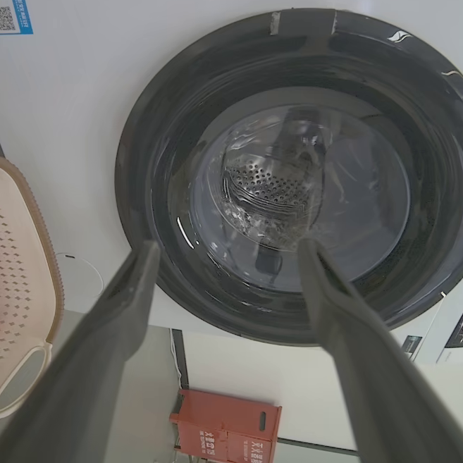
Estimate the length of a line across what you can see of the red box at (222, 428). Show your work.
Real span ≈ 43.7 cm
Edge pixels: (170, 419), (275, 439)
Span in the image = √((275 - 170)² + (439 - 419)²) = 107 px
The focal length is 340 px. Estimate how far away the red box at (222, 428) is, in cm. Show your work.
Depth = focal length × real span / span in the image = 340 × 43.7 / 107 = 138.9 cm
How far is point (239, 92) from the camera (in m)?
0.39
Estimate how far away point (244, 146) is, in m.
0.46
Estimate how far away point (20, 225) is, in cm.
45.8
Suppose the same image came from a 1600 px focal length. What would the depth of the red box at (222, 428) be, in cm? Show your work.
Depth = focal length × real span / span in the image = 1600 × 43.7 / 107 = 653.5 cm
